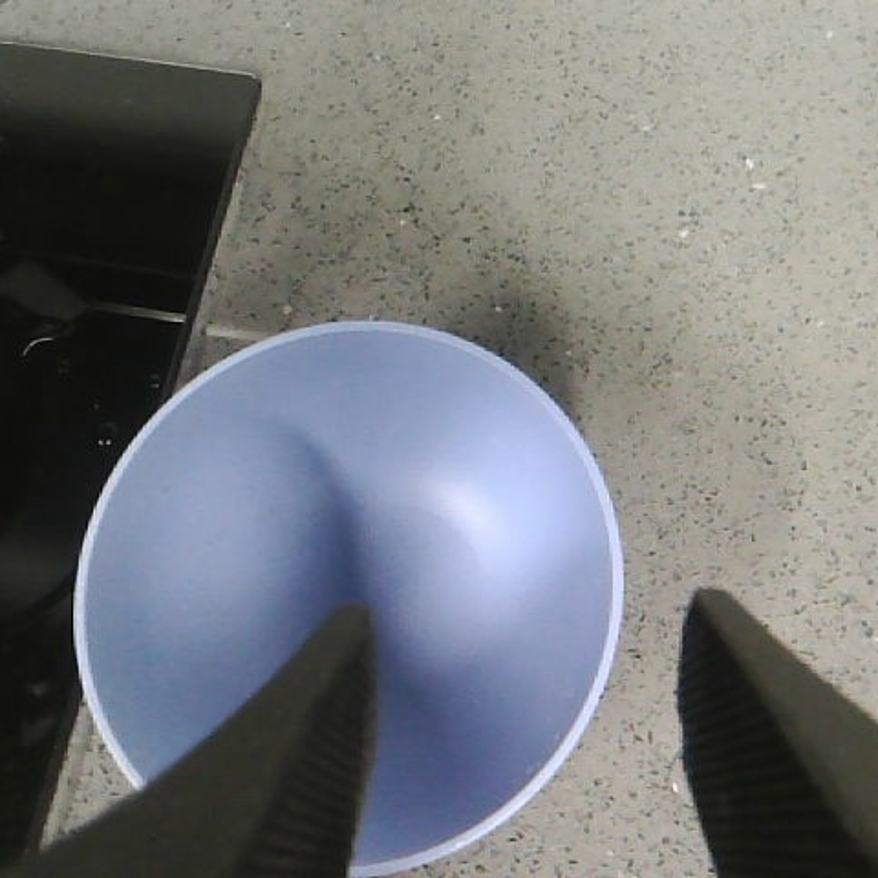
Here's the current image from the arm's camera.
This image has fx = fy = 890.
The lateral correction needed for the light-blue bowl at 381,465 is to the left.
